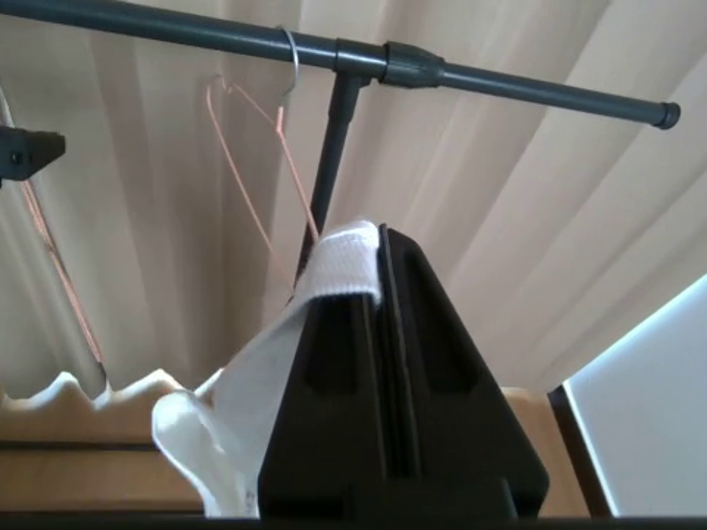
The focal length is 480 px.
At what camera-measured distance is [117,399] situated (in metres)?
1.434

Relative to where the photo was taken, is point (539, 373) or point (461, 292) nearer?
point (461, 292)

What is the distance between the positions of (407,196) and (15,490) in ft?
4.266

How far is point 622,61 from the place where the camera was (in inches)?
29.01

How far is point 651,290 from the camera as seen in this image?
4.180ft

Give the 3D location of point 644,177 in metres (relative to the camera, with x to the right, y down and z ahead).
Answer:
(0.562, -0.170, 0.936)

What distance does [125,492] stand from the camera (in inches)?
51.19

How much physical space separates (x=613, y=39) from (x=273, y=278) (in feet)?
2.493

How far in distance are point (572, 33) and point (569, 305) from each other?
780 mm

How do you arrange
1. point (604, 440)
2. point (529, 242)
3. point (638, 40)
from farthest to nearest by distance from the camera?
point (604, 440)
point (529, 242)
point (638, 40)

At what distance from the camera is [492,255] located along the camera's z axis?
3.551ft

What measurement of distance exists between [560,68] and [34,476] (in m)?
1.584

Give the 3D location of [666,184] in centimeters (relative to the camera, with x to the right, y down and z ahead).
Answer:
(62.2, -16.0, 96.2)

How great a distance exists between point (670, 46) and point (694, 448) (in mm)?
1042

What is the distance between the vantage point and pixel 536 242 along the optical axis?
1.059 metres

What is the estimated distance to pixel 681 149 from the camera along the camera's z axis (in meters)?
0.894

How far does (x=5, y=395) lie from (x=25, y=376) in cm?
18.1

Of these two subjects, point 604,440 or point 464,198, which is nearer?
point 464,198

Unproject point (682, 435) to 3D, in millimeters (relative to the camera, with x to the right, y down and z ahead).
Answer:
(872, 452, 1279)

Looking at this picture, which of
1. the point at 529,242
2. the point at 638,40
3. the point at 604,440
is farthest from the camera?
the point at 604,440

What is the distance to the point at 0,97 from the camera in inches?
24.78

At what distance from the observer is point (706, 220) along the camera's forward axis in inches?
41.99

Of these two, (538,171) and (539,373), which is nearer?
(538,171)
